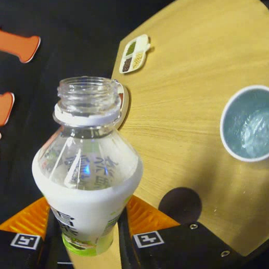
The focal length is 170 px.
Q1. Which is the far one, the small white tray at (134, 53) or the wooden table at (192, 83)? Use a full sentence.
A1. Checking the small white tray at (134, 53) against the wooden table at (192, 83), the farther from the camera turns out to be the small white tray.

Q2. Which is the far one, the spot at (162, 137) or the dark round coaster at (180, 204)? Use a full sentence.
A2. Checking the spot at (162, 137) against the dark round coaster at (180, 204), the farther from the camera turns out to be the spot at (162, 137).

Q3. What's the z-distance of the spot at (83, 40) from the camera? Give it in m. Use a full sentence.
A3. From the viewpoint of this photo, the spot at (83, 40) is 0.716 m away.

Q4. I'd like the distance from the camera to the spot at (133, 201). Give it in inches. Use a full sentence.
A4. The spot at (133, 201) appears at a camera distance of 5.0 in.

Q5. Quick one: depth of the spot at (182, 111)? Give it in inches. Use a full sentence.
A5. The range from the camera to the spot at (182, 111) is 14.5 in.

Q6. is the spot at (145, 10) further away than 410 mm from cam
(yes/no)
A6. Yes

